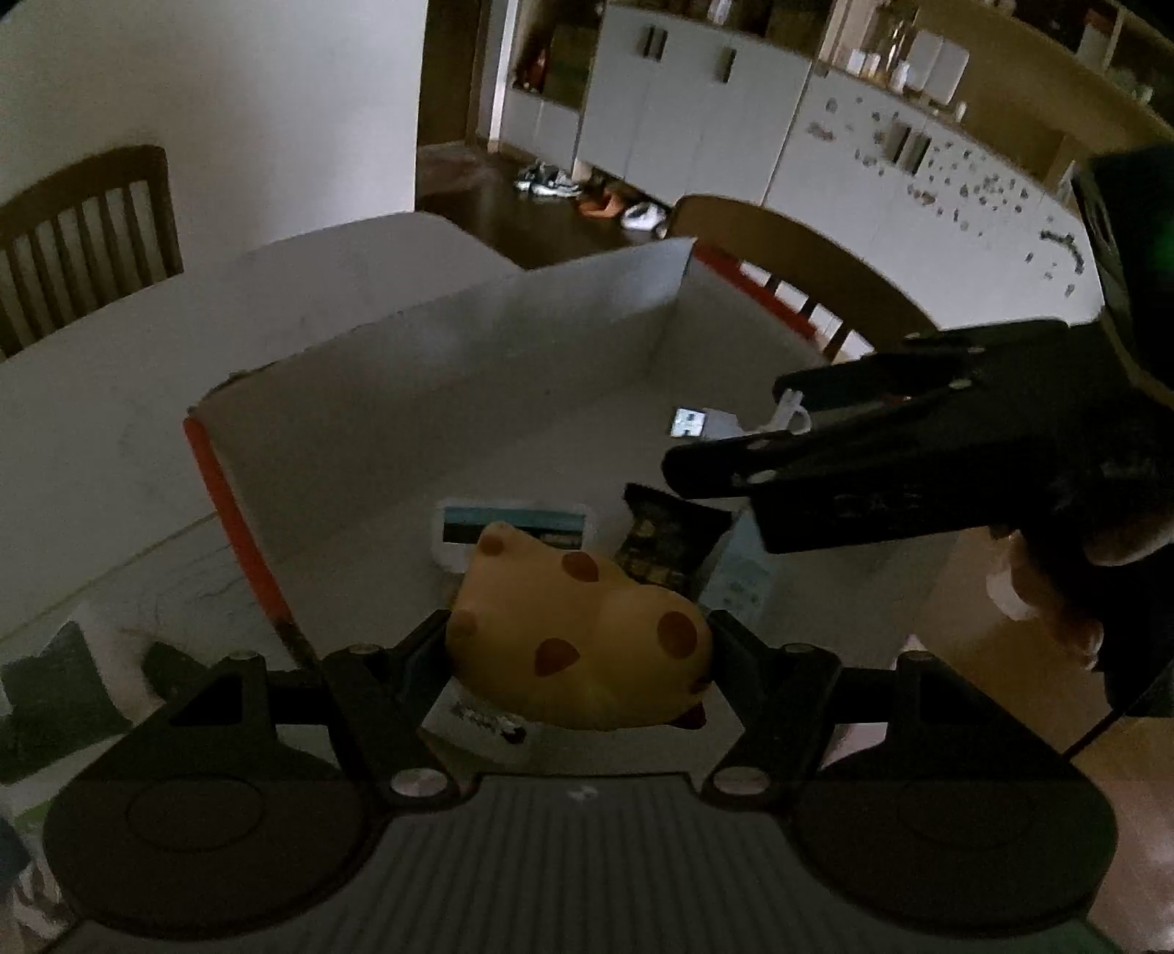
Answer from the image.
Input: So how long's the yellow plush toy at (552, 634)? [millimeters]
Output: 58 millimeters
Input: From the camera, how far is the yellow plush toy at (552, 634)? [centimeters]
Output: 11.1 centimeters
